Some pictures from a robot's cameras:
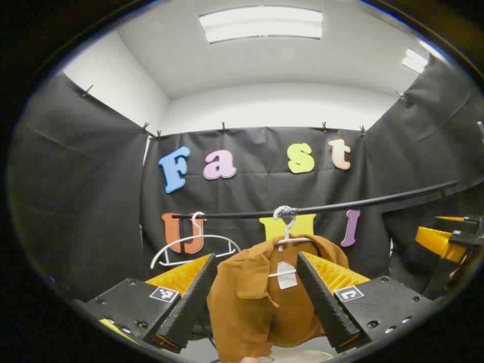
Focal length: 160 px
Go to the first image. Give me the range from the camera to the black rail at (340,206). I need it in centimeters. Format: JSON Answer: {"value_cm": 27.8}
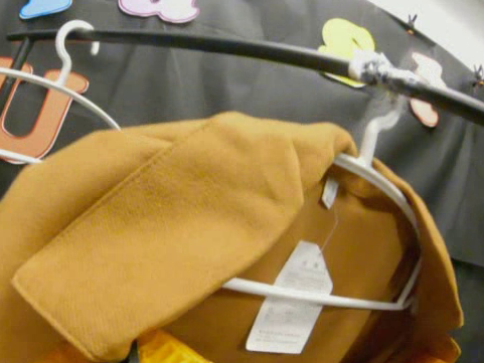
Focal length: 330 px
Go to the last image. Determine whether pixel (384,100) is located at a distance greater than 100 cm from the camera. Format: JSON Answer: {"value": false}
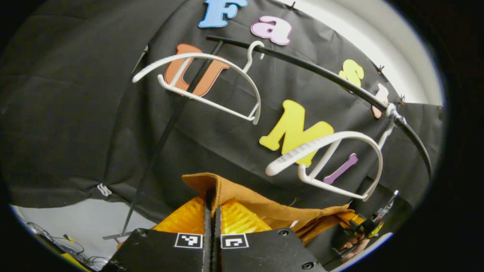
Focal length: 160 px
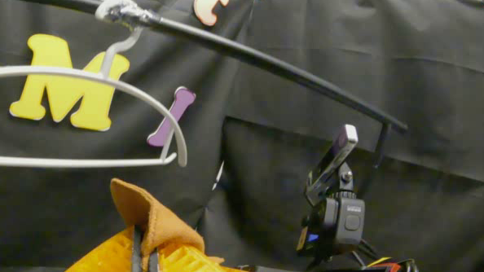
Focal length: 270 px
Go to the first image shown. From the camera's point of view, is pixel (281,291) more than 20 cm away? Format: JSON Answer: {"value": true}
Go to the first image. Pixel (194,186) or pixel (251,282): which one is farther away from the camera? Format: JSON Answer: {"value": "pixel (194,186)"}
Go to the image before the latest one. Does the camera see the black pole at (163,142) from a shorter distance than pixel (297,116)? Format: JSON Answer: {"value": true}
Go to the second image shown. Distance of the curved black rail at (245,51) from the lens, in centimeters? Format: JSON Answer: {"value_cm": 22.3}
